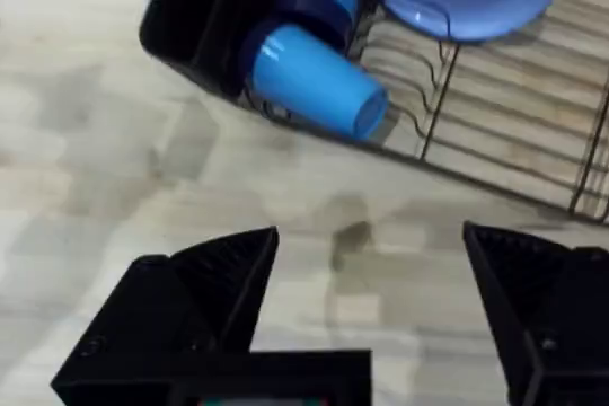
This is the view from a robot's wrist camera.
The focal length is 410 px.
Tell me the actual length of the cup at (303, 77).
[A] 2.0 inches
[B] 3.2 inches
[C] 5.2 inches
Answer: C
